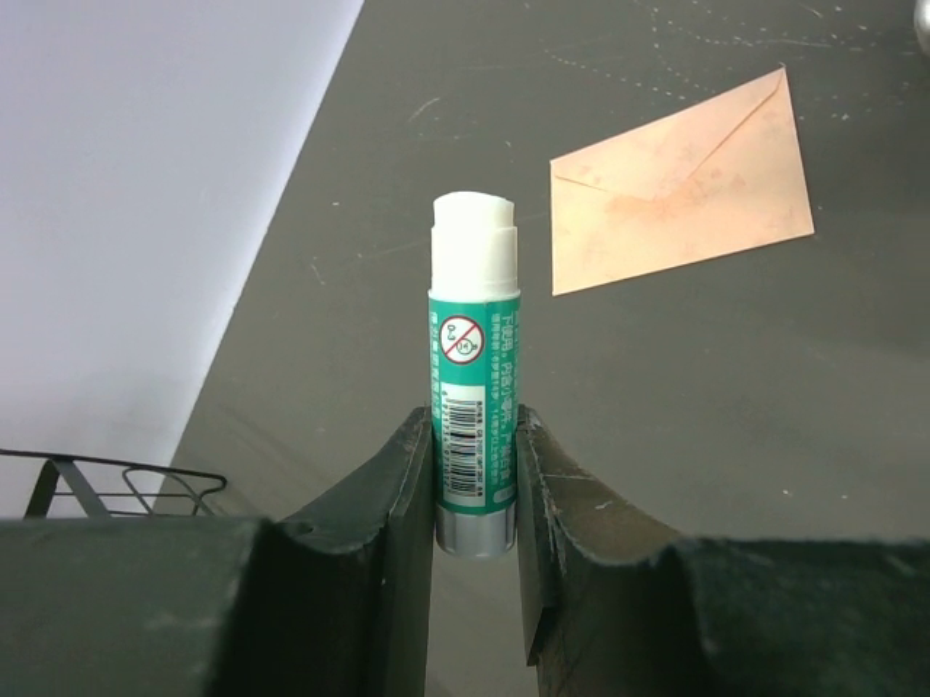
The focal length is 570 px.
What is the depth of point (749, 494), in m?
0.29
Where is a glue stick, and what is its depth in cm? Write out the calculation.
Location: (472, 294)
Edges: (474, 193), (474, 556)
Apparent size = 556 - 193 = 363 px
Actual size: about 7.7 cm
Depth = focal length * actual size / apparent size = 570 * 7.7 / 363 = 12.1 cm
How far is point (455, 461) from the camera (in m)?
0.12
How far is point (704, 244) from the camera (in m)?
0.34
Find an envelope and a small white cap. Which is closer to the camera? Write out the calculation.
Envelope: at (699, 185), depth: about 35.2 cm
Small white cap: at (472, 225), depth: about 11.2 cm
Compare the depths: 11.2 < 35.2
Closer to the camera: small white cap
